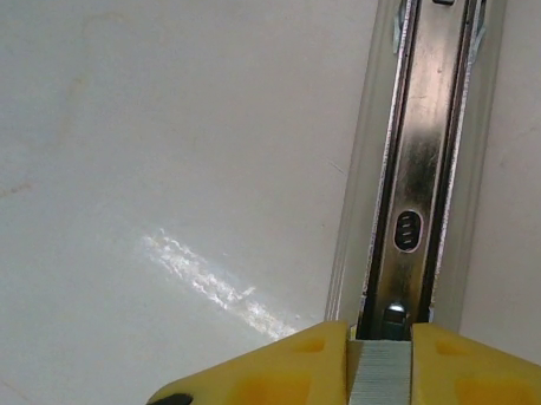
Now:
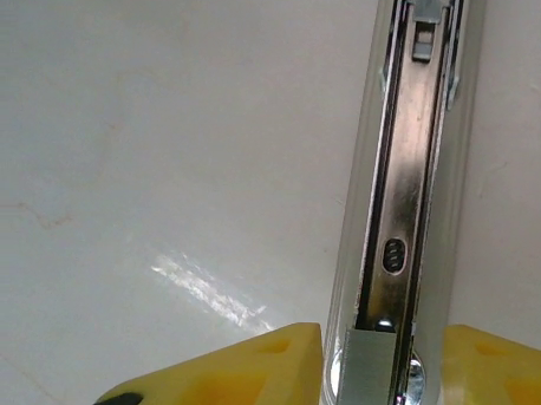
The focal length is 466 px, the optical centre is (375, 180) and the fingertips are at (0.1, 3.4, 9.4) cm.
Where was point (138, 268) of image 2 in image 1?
[109, 243]
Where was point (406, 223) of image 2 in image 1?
[423, 194]
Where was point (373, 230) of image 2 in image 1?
[385, 200]
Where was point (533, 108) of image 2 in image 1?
out of view
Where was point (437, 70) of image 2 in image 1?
[462, 12]
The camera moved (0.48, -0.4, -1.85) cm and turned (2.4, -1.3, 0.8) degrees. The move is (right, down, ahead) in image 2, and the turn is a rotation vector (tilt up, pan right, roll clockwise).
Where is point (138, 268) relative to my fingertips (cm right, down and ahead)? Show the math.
Same point in image 1: (109, 243)
Lens distortion: small
Corrected for the turn = (109, 243) rotated by (-2.4, 1.3, -0.8) degrees = (122, 266)
Shift in x = 122 − 138 = -16 px
Pixels from centre = 122 − 375 = -253 px
Depth = (focal length × move right − pixels from centre × move ahead) / shift = (466 × 0.48 − (-253) × (-1.85)) / (-16) = (223.68 − 468.05) / (-16) = -244.37 / (-16) = 15.3 cm
Right of the camera = (x − centre x) × depth / focal length = (138 − 375) × 15.3 / 466 = -7.8 cm
Down from the camera = (y − centre y) × depth / focal length = (268 − 180) × 15.3 / 466 = 2.9 cm
From the fingertips = (right, down, depth) − fingertips = (-7.8, 2.9, 15.3) − (0.1, 3.4, 9.4) = (-7.9, -0.5, 5.9) cm
Would the fingertips close on that exact spot? no
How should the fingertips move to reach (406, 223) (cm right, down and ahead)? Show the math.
Same point in image 1: (423, 194)
Lens distortion: small
Corrected for the turn = (423, 194) rotated by (-2.4, 1.3, -0.8) degrees = (434, 213)
Shift in x = 434 − 406 = 28 px
Pixels from centre = 434 − 375 = 59 px
Depth = (focal length × move right − pixels from centre × move ahead) / shift = (466 × 0.48 − 59 × (-1.85)) / 28 = (223.68 − (-109.15)) / 28 = 332.83 / 28 = 11.9 cm
Right of the camera = (x − centre x) × depth / focal length = (406 − 375) × 11.9 / 466 = 0.8 cm
Down from the camera = (y − centre y) × depth / focal length = (223 − 180) × 11.9 / 466 = 1.1 cm
From the fingertips = (right, down, depth) − fingertips = (0.8, 1.1, 11.9) − (0.1, 3.4, 9.4) = (0.7, -2.3, 2.5) cm
Would the fingertips close on that exact spot? no
